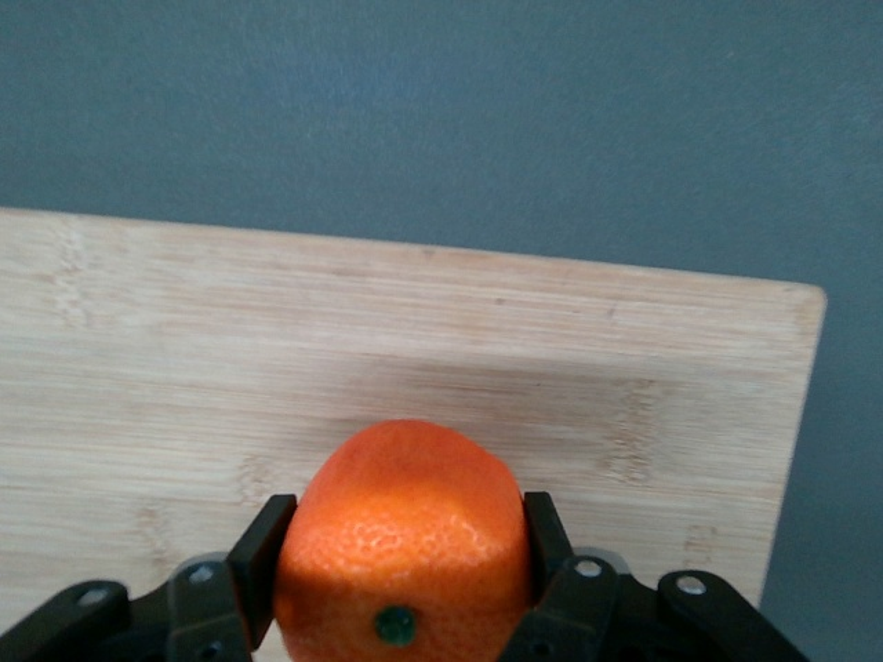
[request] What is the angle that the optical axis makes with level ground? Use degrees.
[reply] 81°.
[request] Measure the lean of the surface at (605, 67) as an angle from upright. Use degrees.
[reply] 90°.
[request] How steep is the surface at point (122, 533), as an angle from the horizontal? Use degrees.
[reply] 1°.
